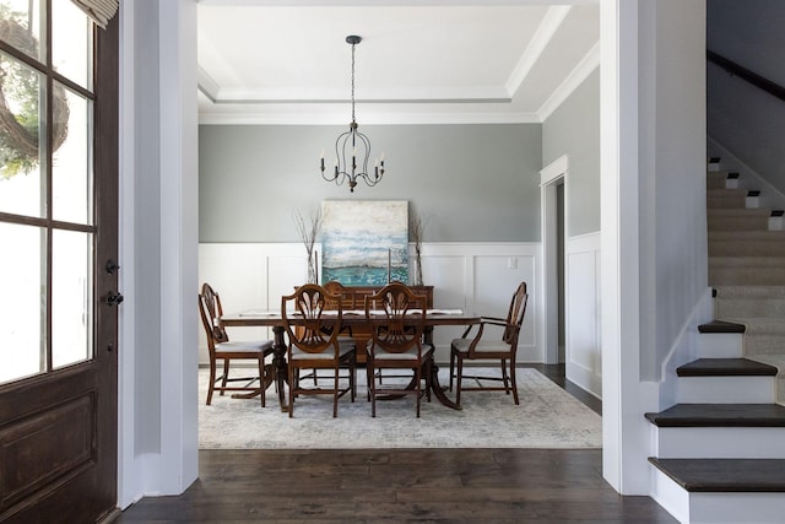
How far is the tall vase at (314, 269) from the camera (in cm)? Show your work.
Edges: (314, 250), (314, 284)
Physical span: about 40.8 cm
Span in pixels = 284 - 250 = 34 px
Focal length: about 500 px
Depth = focal length * physical span / span in pixels = 500 * 40.8 / 34 = 600.0 cm
